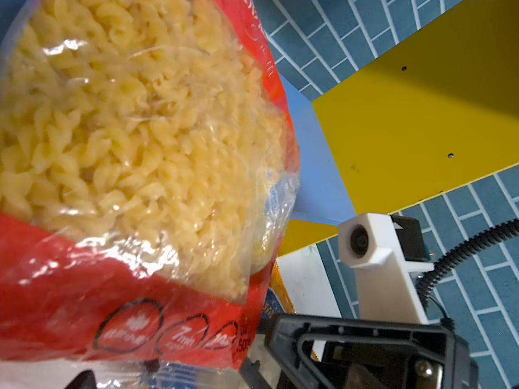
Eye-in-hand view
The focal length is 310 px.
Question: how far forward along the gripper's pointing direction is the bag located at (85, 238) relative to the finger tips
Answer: 0.8 cm

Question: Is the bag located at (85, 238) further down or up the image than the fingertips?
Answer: up

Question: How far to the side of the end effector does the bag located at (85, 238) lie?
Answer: left: 3.4 cm

